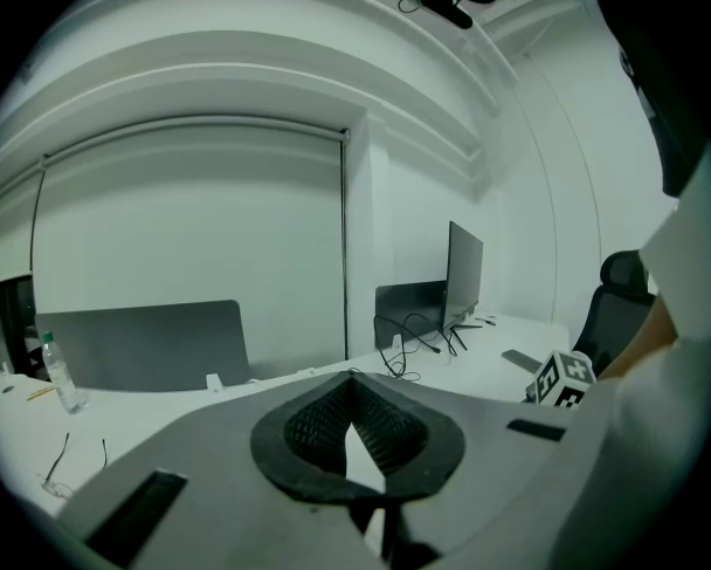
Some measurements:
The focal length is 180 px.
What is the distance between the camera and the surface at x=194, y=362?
13.3in.
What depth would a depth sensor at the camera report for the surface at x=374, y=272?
26.2in.
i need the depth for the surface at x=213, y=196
21.0in.
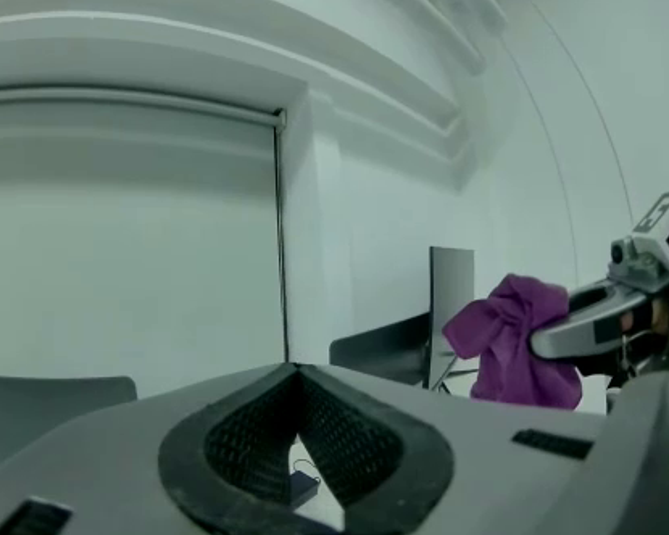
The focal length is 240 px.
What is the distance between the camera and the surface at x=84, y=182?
17.2in.
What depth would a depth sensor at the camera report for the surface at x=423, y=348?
32.8in.
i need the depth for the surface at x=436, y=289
21.7in.
